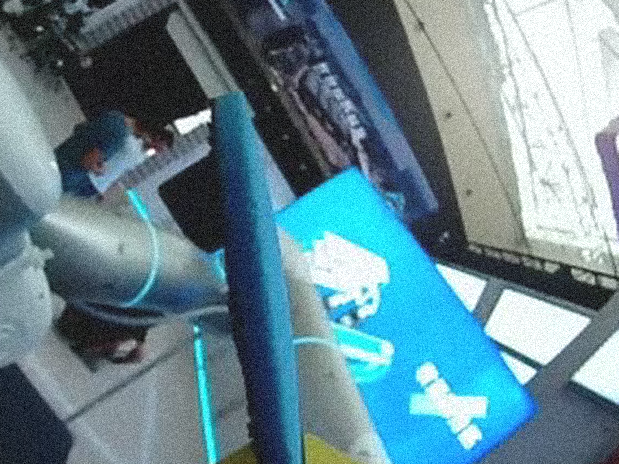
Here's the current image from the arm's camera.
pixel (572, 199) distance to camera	501 cm
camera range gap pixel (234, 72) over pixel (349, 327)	509 cm
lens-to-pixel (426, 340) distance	138 cm
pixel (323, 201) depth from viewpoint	155 cm
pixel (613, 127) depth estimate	167 cm
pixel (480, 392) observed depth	130 cm
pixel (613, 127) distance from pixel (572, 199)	383 cm
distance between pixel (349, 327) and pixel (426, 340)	24 cm
